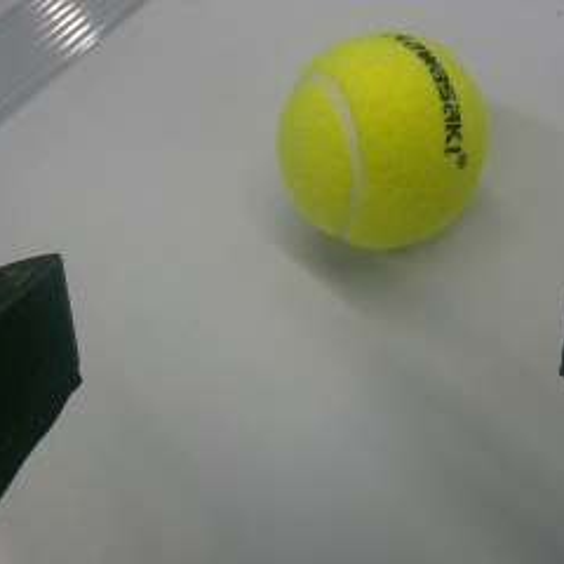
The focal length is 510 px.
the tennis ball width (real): 6.1 cm
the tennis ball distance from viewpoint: 13.6 cm
